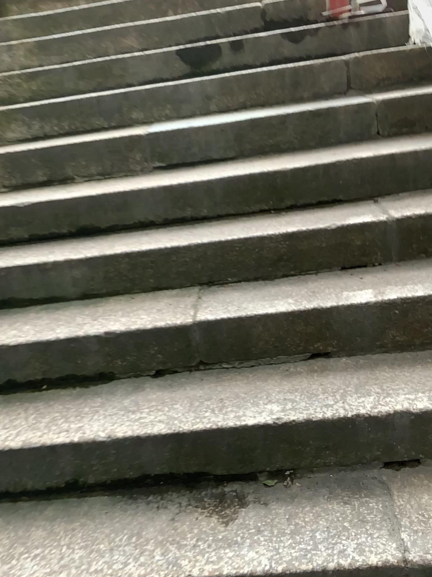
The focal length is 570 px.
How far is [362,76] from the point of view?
279 cm

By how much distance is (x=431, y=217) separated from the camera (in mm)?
2011

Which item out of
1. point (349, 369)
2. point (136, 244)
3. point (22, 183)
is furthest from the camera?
point (22, 183)

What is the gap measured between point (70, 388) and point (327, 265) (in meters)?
1.01

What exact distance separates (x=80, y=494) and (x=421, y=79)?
7.82 feet

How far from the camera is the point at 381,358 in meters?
1.79

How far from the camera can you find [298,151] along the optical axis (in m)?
2.52

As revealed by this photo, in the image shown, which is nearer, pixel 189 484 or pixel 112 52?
pixel 189 484

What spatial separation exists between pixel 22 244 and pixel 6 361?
0.69 m

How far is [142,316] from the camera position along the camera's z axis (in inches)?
78.4

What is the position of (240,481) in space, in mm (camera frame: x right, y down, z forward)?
(70, 555, 1626)

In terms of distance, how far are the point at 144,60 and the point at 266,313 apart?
7.00 feet

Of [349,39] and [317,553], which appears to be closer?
[317,553]

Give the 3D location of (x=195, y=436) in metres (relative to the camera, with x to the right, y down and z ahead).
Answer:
(-0.06, 0.41, 1.58)

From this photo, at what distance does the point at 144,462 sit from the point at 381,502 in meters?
0.66

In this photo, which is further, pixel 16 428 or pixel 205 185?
pixel 205 185

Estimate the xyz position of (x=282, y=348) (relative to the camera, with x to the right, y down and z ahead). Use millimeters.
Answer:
(216, 194, 1830)

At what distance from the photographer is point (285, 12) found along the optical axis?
3395mm

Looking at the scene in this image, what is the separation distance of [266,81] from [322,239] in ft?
3.91

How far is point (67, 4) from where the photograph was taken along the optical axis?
4.05 metres

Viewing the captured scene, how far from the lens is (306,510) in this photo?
58.7 inches

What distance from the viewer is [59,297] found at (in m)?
2.19

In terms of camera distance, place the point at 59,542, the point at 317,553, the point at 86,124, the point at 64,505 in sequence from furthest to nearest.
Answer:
the point at 86,124
the point at 64,505
the point at 59,542
the point at 317,553
